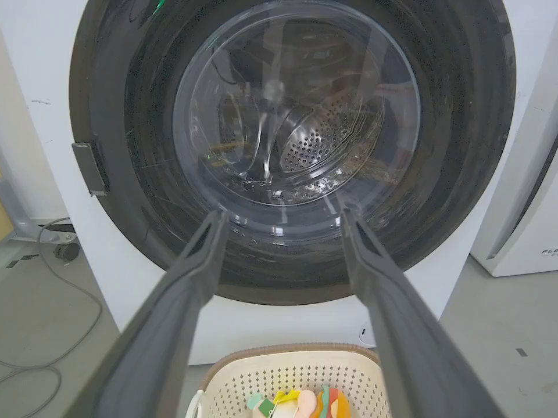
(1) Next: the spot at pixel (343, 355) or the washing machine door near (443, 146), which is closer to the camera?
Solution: The washing machine door near (443, 146) is nearer.
